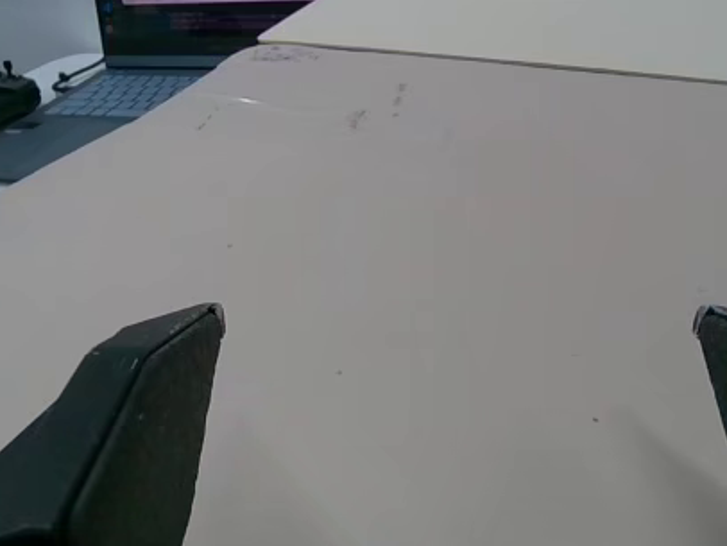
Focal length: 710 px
How far does the point at x=525, y=111 lie from the point of view of this shot? -> Looks like 25.1 centimetres.
Quick one: depth of the point at x=430, y=201? -> Maybe 20.3 centimetres.
19 centimetres — is the point at x=566, y=509 closer than that to the camera? -> Yep.
Is the point at x=665, y=448 or the point at x=351, y=357 the nearer one? -> The point at x=665, y=448 is closer.
